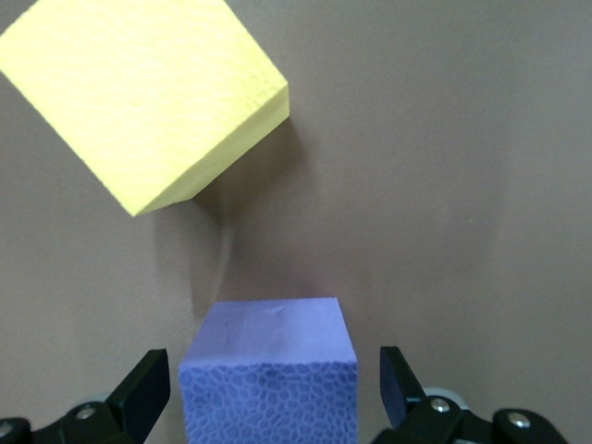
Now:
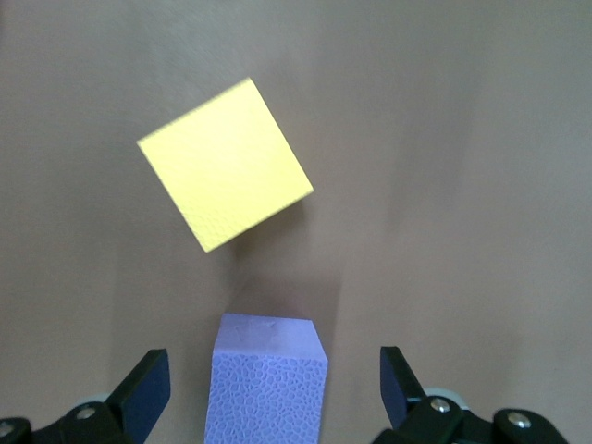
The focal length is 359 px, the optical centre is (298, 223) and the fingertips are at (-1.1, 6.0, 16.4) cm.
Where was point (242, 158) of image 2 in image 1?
[160, 52]
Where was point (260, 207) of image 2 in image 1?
[204, 129]
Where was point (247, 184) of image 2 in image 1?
[177, 94]
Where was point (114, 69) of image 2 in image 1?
out of view
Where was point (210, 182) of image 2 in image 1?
[117, 102]
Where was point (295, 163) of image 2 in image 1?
[250, 43]
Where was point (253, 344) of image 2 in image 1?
[244, 346]
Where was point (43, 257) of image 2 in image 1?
out of view
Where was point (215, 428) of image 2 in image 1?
out of view
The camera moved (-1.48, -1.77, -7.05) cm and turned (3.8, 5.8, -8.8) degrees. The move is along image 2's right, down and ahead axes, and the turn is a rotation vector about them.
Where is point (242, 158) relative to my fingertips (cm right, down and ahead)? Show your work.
In image 1: (160, 52)
Lens distortion: small
Without the rotation = (160, 52) rotated by (-3.8, -5.8, 8.8) degrees = (149, 52)
Shift in y = 52 − 158 = -106 px
Pixels from centre = 52 − 223 = -171 px
Depth = (focal length × move down − pixels from centre × move ahead) / shift = (359 × (-1.77) − (-171) × (-7.05)) / (-106) = (-635.43 − 1205.55) / (-106) = -1840.98 / (-106) = 17.4 cm
Right of the camera = (x − centre x) × depth / focal length = (242 − 298) × 17.4 / 359 = -2.7 cm
Down from the camera = (y − centre y) × depth / focal length = (158 − 223) × 17.4 / 359 = -3.2 cm
Offset = (right, down, depth) − fingertips = (-2.7, -3.2, 17.4) − (-1.1, 6.0, 16.4) = (-1.6, -9.2, 1.0) cm
Between the fingers? no
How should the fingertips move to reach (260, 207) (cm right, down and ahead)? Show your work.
In image 1: (204, 129)
Lens distortion: small
Without the rotation = (204, 129) rotated by (-3.8, -5.8, 8.8) degrees = (180, 135)
Shift in x = 180 − 260 = -80 px
Pixels from centre = 180 − 298 = -118 px
Depth = (focal length × move right − pixels from centre × move ahead) / shift = (359 × (-1.48) − (-118) × (-7.05)) / (-80) = (-531.32 − 831.9) / (-80) = -1363.22 / (-80) = 17.0 cm
Right of the camera = (x − centre x) × depth / focal length = (260 − 298) × 17.0 / 359 = -1.8 cm
Down from the camera = (y − centre y) × depth / focal length = (207 − 223) × 17.0 / 359 = -0.8 cm
Offset = (right, down, depth) − fingertips = (-1.8, -0.8, 17.0) − (-1.1, 6.0, 16.4) = (-0.7, -6.8, 0.6) cm
Between the fingers? no
